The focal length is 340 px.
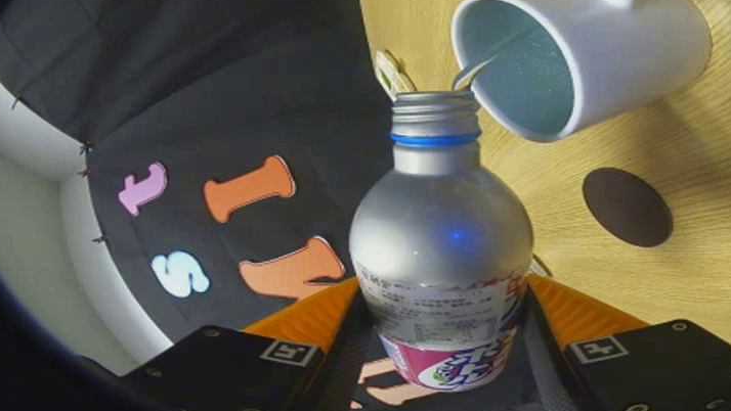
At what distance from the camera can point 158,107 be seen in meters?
0.70

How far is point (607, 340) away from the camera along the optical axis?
65 mm

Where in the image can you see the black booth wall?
[211,37]

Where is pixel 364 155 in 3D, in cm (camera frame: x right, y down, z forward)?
(-0.2, -11.7, 68.9)

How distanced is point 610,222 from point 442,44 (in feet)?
0.75

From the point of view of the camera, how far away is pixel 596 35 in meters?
0.06

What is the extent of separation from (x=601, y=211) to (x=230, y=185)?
68.0 centimetres

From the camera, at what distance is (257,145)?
2.288ft

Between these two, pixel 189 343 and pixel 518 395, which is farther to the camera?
pixel 518 395

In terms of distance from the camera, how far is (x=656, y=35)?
56mm

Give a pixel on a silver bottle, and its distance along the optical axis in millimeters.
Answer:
(442, 241), 89 millimeters

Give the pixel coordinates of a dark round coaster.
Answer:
(626, 208)

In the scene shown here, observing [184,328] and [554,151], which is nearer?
[554,151]

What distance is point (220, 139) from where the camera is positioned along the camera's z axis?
0.70 meters

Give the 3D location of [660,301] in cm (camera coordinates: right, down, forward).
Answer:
(20.7, 9.4, 16.6)

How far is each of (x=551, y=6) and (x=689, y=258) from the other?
0.601ft

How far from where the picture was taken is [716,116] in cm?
7.3

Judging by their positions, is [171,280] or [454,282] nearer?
[454,282]

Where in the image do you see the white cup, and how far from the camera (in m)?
[590, 51], 0.059 m

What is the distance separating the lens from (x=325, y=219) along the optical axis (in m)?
0.68

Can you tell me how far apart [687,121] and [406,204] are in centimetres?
13.1
